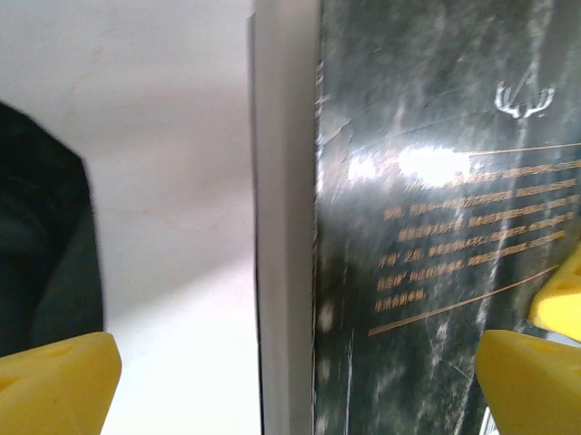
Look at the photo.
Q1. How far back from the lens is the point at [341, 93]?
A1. I'd say 90 mm.

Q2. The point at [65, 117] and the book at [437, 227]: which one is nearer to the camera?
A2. The book at [437, 227], by the look of it.

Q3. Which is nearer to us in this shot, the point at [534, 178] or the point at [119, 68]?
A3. Looks like the point at [534, 178].

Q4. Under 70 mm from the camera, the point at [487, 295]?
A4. no

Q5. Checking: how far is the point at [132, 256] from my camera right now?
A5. Depth: 291 mm.

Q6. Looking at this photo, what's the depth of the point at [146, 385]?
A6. The camera is 278 mm from the point at [146, 385].

